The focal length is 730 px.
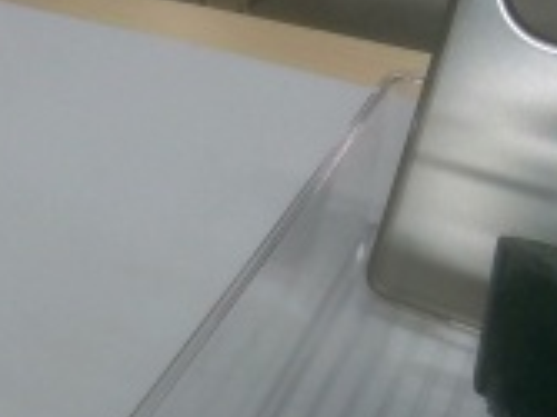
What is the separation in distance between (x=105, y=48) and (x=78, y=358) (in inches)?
10.13

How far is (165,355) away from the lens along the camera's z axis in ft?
0.867

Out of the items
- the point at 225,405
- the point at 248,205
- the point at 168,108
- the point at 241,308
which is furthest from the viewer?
the point at 168,108

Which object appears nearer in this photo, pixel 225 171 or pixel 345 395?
pixel 345 395

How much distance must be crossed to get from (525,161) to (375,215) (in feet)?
0.251

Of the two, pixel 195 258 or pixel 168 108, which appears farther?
pixel 168 108

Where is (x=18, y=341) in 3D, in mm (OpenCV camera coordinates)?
(-99, 51, 264)

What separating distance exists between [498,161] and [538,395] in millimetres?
191

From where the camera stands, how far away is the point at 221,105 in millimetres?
408

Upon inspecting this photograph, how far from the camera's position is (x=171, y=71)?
436 millimetres

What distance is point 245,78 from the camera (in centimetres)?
43.1

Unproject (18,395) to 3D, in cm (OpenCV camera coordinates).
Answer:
(-9.2, 6.7, 24.5)

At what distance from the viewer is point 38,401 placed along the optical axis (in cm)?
24.3

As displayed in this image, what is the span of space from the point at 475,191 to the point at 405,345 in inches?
2.39

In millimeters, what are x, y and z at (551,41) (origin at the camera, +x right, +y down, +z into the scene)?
(91, -57, 271)

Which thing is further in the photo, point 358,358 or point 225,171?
point 225,171

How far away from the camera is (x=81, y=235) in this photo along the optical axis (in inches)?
12.42

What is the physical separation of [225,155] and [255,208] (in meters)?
0.046

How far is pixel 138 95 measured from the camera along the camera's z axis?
0.414 m

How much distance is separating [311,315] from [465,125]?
0.089 m

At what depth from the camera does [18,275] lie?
29.3cm

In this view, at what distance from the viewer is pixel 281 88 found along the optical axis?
1.396ft

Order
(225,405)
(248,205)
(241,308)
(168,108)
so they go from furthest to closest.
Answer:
(168,108) → (248,205) → (241,308) → (225,405)
